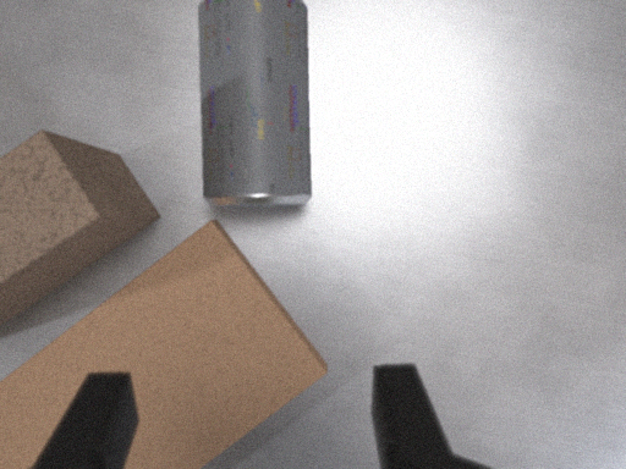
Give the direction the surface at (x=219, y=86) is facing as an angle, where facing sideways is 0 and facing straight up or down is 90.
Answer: About 59 deg.
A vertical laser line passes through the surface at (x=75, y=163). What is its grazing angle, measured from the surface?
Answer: About 0 deg.
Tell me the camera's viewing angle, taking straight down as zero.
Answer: About 2 deg.
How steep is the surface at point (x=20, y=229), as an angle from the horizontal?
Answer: About 0 deg.
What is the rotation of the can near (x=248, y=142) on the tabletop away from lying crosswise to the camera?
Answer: About 89 deg.
